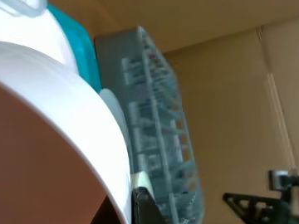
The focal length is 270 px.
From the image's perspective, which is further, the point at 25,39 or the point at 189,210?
the point at 189,210

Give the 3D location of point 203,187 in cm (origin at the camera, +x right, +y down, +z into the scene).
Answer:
(21.6, 30.9, 112.9)

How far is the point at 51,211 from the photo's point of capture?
121mm

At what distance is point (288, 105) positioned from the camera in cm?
107.3

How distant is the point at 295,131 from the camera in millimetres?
1058

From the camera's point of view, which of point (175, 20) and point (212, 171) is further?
point (212, 171)

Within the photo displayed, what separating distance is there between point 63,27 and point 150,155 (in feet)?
0.93

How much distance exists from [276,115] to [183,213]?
1.886 ft

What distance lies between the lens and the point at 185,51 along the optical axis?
120.5cm

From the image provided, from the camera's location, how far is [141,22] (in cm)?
83.6

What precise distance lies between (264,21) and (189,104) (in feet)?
1.41

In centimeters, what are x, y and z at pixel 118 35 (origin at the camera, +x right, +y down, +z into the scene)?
(-6.7, -16.4, 56.8)

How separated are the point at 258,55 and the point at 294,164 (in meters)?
0.44

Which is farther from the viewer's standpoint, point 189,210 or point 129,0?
point 189,210

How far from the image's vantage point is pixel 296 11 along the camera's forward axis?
1002 mm

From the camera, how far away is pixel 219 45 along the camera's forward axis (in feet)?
3.83

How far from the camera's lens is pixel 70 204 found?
118mm
